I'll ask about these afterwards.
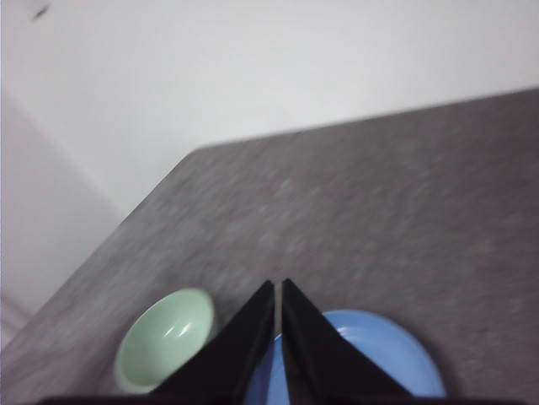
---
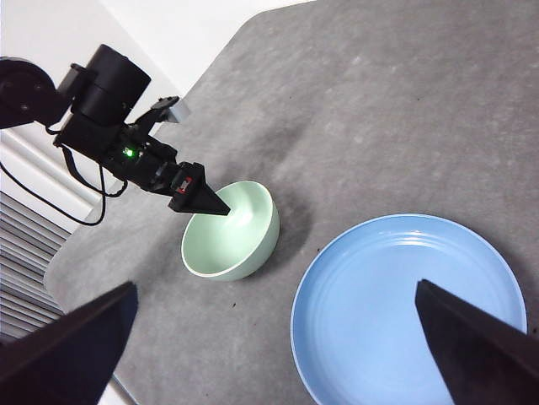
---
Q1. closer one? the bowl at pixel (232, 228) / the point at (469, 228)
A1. The point at (469, 228).

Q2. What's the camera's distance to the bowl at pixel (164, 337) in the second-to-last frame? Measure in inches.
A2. About 21.1 inches.

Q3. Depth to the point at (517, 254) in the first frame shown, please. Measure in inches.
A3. About 15.7 inches.

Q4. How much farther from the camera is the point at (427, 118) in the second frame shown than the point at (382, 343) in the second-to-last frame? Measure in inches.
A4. 3.2 inches.

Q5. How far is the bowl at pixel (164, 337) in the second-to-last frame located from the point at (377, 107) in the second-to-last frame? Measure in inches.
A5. About 21.7 inches.

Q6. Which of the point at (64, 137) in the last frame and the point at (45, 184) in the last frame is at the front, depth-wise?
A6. The point at (64, 137) in the last frame.

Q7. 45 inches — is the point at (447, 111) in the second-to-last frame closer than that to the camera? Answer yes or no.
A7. Yes.

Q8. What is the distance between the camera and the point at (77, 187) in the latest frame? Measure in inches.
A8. About 54.1 inches.

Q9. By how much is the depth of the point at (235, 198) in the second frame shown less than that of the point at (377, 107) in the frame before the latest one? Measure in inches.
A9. 8.2 inches.

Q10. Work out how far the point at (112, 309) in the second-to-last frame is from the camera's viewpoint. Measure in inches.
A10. About 25.8 inches.

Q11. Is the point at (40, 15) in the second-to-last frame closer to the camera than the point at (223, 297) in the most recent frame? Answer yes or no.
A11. No.

